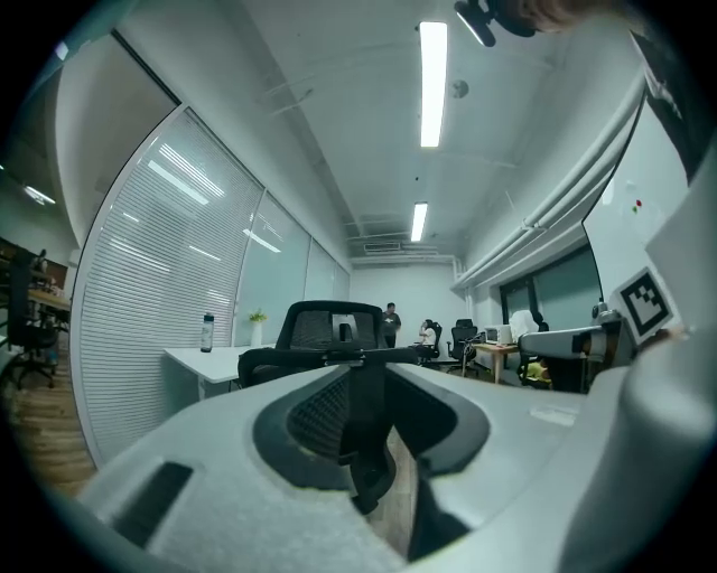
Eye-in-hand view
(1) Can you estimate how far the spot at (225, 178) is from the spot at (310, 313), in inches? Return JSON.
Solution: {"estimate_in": 58.5}
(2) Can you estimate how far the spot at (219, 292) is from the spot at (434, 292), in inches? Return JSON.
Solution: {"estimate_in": 165.2}
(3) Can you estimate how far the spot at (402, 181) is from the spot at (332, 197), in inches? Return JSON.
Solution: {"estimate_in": 55.0}
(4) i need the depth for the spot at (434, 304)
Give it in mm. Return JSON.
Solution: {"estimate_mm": 3999}
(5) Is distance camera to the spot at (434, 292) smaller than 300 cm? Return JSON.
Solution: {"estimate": false}
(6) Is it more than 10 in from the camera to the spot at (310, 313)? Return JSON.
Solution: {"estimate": true}
